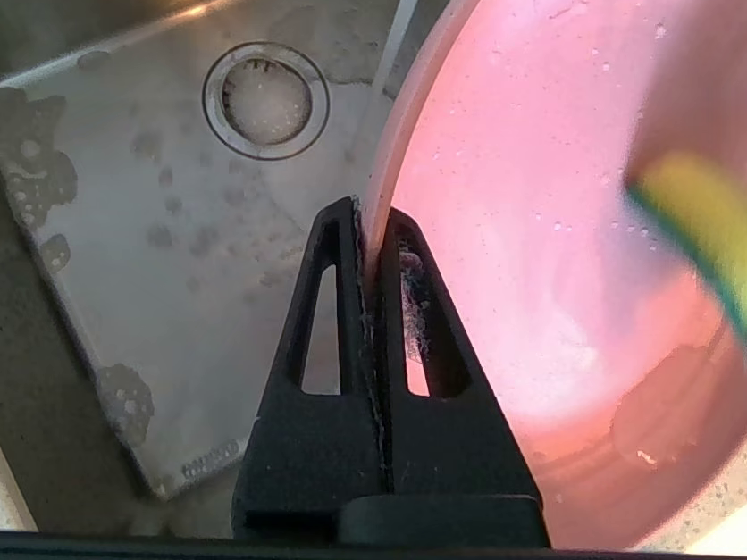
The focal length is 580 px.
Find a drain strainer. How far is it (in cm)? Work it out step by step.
Pixel: (266, 89)
Opposite edges: (203, 100), (328, 100)
Apparent size = 328 − 203 = 125 px
Actual size ≈ 11.7 cm
Depth = focal length × actual size ÷ apparent size = 580 × 11.7 ÷ 125 = 54.3 cm
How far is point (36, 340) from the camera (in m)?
0.392
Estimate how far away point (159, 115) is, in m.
0.519
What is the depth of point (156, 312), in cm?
48.3
